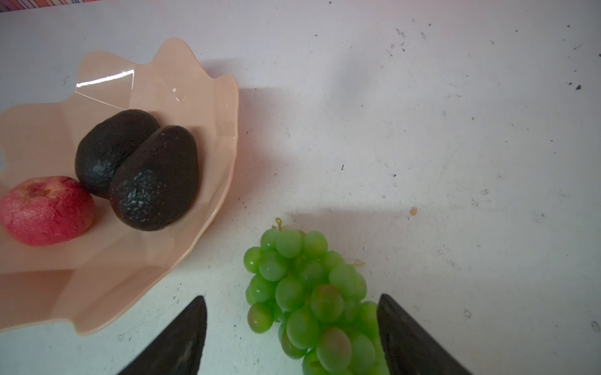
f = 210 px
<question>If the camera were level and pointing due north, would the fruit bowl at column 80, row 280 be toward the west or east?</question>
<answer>West</answer>
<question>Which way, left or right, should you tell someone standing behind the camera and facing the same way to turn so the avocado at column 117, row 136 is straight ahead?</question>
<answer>Left</answer>
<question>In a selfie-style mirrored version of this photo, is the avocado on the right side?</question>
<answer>Yes</answer>
